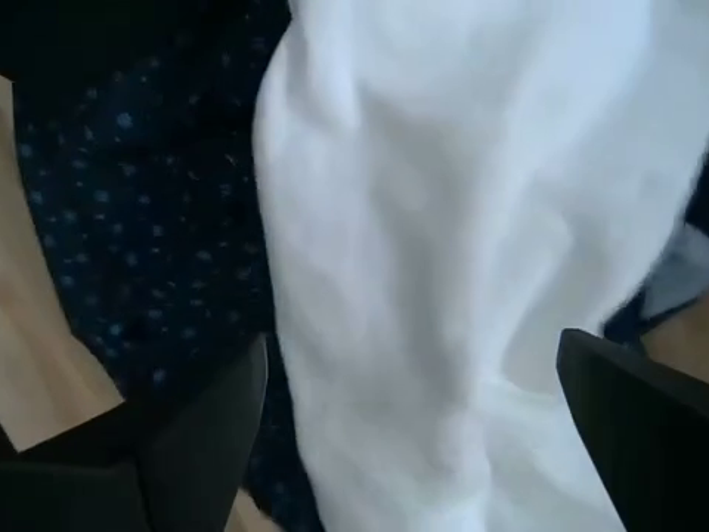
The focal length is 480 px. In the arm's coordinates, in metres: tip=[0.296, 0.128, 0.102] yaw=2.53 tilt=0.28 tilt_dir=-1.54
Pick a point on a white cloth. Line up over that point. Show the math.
White cloth: at (482, 127)
Where the gripper would land: (441, 274)
Gap right in the picture ≈ 0.015 m
Gap up in the picture ≈ 0.059 m
Picture right, in the arm's axes = (cos(yaw), sin(yaw)) = (cos(2.53), sin(2.53)) = (-0.819, 0.574)
Picture up, in the arm's axes = (-sin(yaw), cos(yaw)) = (-0.574, -0.819)
Move = gap right × picture right + gap up × picture up = 0.015 × (-0.819, 0.574) + 0.059 × (-0.574, -0.819) = (-0.046, -0.040) m
Target = tip + move = (0.296, 0.128) + (-0.046, -0.040) = (0.250, 0.088) m
Length of the move = √((-0.046)² + (-0.040)²) = 0.061 m
Already lined up (within 0.02 m)? 0.061 ≥ 0.02, so no
